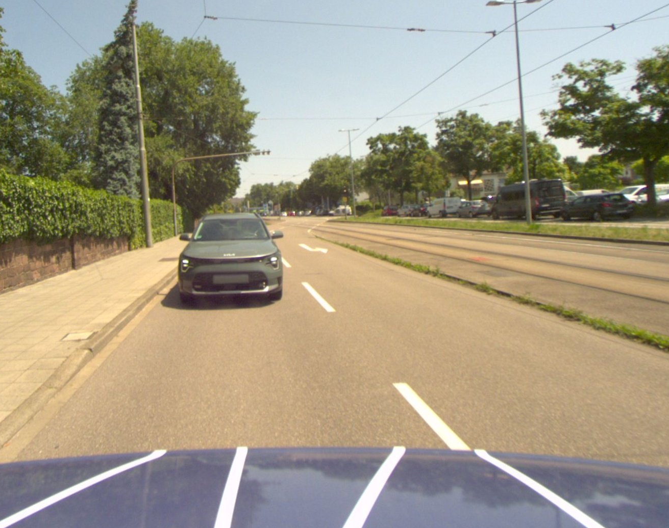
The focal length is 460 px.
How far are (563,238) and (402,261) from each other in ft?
23.6

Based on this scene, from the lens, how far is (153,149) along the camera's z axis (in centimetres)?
3087

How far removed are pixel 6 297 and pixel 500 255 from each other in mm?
12387

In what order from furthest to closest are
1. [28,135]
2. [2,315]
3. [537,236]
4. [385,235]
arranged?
[28,135]
[385,235]
[537,236]
[2,315]

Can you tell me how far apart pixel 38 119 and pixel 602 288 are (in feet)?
95.4

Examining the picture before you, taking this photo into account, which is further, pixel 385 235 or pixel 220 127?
pixel 220 127

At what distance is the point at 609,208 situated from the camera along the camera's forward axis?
2771cm

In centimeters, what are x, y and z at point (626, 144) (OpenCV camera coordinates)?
(1503, -656, 2799)

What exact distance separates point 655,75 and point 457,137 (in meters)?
18.5

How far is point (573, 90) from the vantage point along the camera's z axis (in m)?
30.8

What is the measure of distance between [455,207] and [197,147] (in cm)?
2502

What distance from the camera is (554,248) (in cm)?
1506

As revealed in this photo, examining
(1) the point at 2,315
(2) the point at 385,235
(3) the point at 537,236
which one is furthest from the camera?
(2) the point at 385,235

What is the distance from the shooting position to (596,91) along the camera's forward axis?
101 ft

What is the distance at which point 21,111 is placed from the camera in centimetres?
2549

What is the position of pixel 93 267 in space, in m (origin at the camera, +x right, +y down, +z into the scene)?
(-7.79, 0.15, 13.78)

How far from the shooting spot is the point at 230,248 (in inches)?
320

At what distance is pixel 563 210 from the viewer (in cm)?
3091

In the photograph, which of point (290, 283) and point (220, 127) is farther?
point (220, 127)

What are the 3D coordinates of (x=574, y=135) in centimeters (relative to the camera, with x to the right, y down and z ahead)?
(1422, -814, 3155)

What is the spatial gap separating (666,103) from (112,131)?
96.0ft

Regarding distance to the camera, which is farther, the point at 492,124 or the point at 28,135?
the point at 492,124

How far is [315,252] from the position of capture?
17.2m
